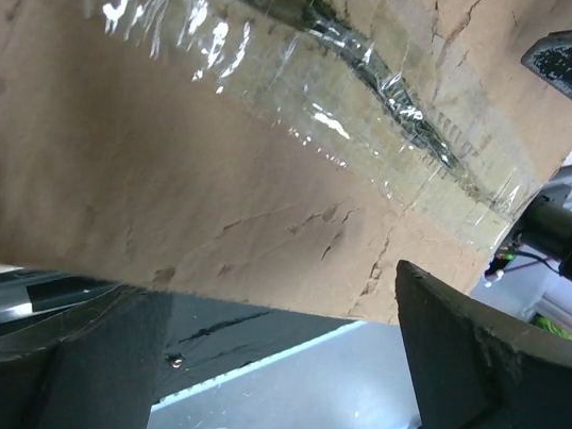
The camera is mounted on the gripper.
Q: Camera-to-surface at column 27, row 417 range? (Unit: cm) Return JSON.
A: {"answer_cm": 6.5}
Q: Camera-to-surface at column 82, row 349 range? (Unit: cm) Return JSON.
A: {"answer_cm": 8.2}
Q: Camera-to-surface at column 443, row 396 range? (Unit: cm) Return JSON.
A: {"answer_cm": 10.2}
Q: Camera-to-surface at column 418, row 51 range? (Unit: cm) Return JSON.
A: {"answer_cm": 12.1}
